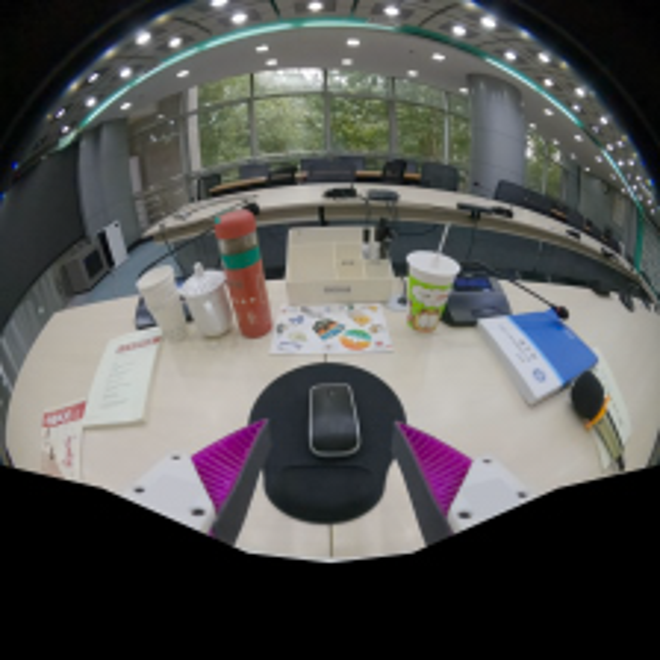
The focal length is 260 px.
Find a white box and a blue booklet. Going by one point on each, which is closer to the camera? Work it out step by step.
White box: pixel (325, 263), depth ≈ 54.4 cm
Blue booklet: pixel (540, 355), depth ≈ 36.2 cm
Depths: 36.2 < 54.4
Closer: blue booklet
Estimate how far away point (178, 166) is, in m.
3.62
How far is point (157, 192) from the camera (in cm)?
386.2
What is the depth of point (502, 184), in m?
2.45
